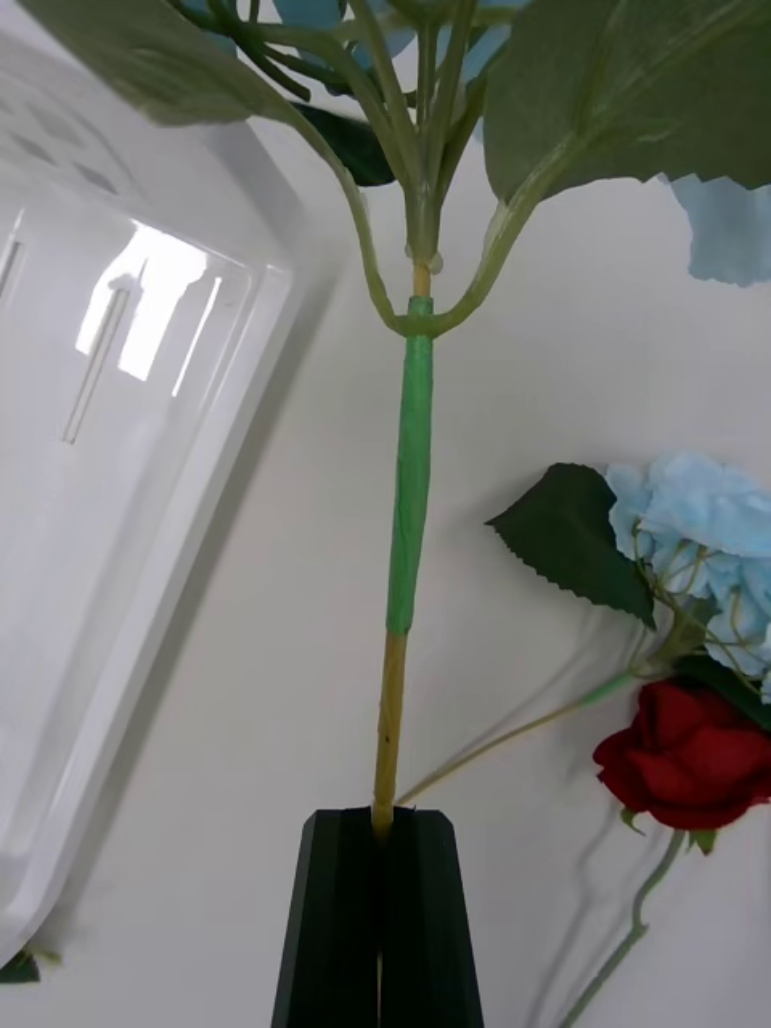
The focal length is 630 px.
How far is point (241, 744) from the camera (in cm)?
33.3
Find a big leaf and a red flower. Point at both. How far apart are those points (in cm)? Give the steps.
Big leaf: pixel (566, 526), depth: about 29.7 cm
Red flower: pixel (686, 758), depth: about 29.8 cm
Offset in the image plane: about 12.6 cm
Depth offset = 29.8 - 29.7 = 0.1 cm
Total distance = sqrt(offset in the image plane^2 + depth offset^2) = sqrt(12.6^2 + 0.1^2) = 12.6 cm
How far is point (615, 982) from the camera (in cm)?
37.7
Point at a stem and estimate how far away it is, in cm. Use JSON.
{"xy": [675, 844], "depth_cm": 36.4}
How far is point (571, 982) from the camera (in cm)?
37.5
